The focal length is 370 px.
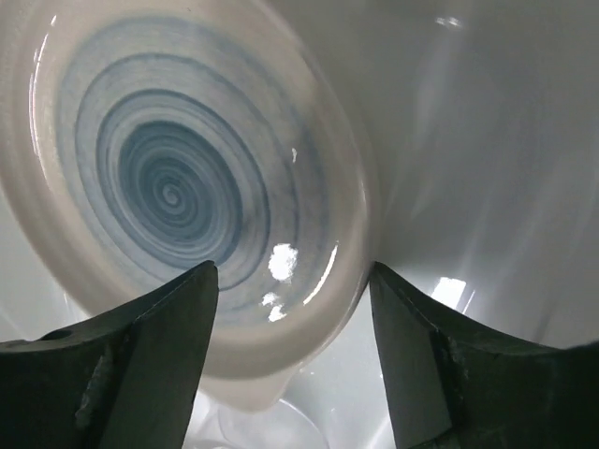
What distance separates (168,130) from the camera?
0.153 meters

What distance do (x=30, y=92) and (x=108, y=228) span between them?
7.2cm

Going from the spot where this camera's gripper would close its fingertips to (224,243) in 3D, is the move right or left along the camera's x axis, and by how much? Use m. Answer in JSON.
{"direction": "left", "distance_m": 0.033}

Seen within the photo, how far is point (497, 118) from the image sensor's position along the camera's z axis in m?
0.115

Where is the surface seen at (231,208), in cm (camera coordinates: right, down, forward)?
(-3.3, -0.6, 15.9)

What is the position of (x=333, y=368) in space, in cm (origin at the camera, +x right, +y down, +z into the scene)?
(1.4, 7.5, 18.9)

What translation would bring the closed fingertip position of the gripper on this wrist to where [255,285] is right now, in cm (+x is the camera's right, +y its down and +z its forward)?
(-1.9, 1.1, 2.3)

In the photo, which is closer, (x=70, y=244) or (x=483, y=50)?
(x=483, y=50)

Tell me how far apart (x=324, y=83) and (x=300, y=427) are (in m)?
0.185

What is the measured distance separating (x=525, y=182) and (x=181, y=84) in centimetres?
13.0

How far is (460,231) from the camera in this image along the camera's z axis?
0.445 feet

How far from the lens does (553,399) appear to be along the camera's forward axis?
0.042 meters

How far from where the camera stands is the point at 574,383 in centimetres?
3.9

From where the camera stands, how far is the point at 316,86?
0.127 m

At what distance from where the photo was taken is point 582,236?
0.113 metres

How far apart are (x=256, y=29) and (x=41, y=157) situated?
0.447 ft

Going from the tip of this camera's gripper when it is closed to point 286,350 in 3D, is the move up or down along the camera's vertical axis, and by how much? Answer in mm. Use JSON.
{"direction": "down", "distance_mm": 41}

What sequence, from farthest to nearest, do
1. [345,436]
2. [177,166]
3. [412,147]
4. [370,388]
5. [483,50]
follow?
[345,436], [370,388], [177,166], [412,147], [483,50]

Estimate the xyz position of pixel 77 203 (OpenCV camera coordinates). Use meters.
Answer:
(-0.120, -0.010, 0.190)

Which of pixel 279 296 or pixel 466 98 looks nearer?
pixel 466 98

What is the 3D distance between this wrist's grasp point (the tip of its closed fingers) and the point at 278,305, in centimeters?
3.2

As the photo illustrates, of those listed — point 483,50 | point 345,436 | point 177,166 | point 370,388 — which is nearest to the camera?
point 483,50

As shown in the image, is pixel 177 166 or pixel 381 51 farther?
pixel 177 166

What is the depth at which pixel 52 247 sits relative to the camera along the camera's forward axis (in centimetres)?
19.8

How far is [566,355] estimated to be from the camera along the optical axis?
40 mm

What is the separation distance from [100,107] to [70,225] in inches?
2.90

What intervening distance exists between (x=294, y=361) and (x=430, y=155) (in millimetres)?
108
